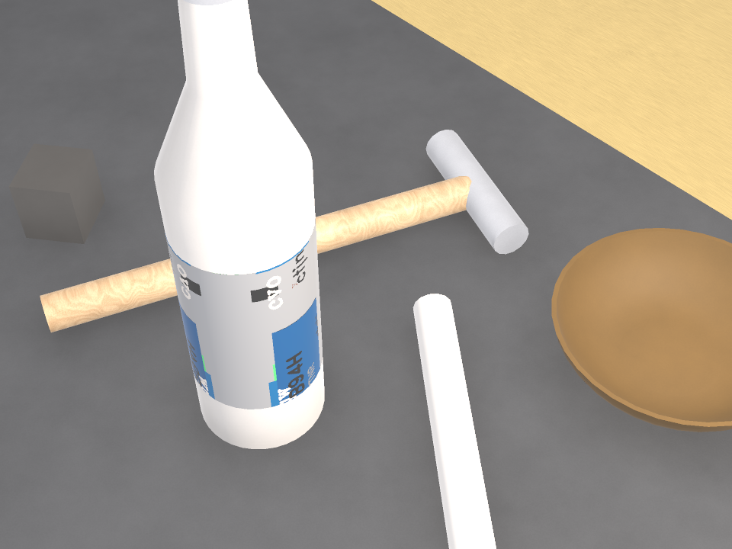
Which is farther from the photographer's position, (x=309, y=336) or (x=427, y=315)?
(x=427, y=315)

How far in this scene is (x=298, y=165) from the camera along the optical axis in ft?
1.59

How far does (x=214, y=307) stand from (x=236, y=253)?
0.04 meters

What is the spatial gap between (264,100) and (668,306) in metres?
0.34

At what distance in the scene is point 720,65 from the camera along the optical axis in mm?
1981

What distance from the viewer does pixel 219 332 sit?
0.53 meters

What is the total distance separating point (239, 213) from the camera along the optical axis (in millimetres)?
471

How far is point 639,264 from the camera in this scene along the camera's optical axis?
68.2 cm

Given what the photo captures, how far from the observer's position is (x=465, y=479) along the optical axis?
56.4 cm

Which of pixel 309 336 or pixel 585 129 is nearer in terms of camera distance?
pixel 309 336

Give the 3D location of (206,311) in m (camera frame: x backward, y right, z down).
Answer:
(-0.524, -0.081, 0.019)

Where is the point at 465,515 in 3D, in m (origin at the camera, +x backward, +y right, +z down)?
(-0.549, 0.053, 0.128)

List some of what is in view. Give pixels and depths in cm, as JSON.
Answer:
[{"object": "hammer", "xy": [331, 234], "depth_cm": 70.1}]

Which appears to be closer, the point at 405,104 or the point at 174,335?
the point at 174,335

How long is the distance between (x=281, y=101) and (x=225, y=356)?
34.1 cm

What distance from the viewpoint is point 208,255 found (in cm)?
49.1

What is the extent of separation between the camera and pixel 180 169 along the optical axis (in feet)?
1.54

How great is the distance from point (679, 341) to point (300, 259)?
27.8cm
